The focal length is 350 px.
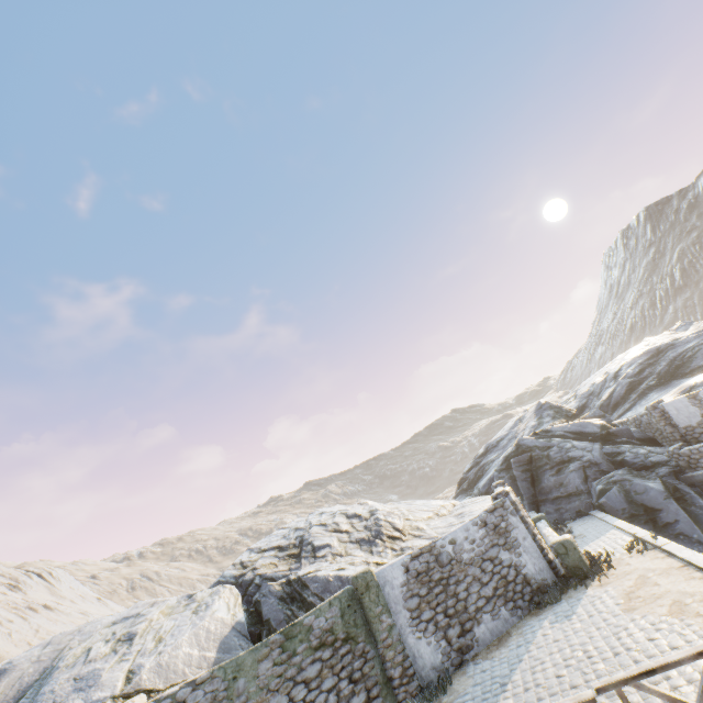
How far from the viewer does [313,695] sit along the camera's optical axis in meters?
8.86

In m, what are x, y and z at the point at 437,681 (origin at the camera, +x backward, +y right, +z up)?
(-9.46, 2.32, -8.88)

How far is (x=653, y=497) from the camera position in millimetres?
15945

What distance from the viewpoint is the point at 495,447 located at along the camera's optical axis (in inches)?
1174

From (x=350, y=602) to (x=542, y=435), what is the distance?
56.5ft

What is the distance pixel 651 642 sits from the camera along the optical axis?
7008 mm

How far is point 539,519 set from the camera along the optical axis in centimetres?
1681

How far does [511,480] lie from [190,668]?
63.8ft

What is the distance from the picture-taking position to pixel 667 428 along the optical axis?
1734 centimetres

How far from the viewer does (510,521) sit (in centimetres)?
1220

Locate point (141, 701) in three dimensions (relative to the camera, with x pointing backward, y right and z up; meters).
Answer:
(-8.37, -5.01, -8.33)

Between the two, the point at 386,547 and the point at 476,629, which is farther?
the point at 386,547

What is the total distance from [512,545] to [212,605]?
1074 centimetres

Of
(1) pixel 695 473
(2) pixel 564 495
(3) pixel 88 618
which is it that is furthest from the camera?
(3) pixel 88 618

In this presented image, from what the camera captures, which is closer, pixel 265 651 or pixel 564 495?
pixel 265 651

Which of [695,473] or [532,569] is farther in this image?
[695,473]

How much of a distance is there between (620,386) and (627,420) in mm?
7782

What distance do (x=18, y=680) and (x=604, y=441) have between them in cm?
2748

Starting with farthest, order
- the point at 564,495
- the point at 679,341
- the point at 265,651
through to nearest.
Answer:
the point at 679,341, the point at 564,495, the point at 265,651

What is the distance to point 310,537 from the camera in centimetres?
1872

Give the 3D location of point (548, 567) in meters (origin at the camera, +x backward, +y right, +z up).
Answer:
(-11.63, 6.53, -7.14)

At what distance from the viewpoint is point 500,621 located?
1053 centimetres

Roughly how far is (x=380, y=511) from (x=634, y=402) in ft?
64.3
